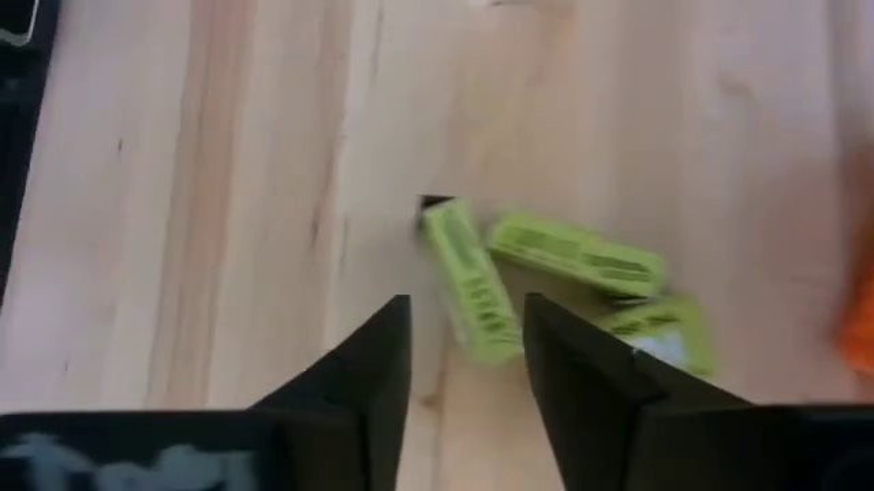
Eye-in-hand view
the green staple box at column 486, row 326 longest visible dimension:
5 centimeters.
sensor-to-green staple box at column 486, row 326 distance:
13 centimeters.
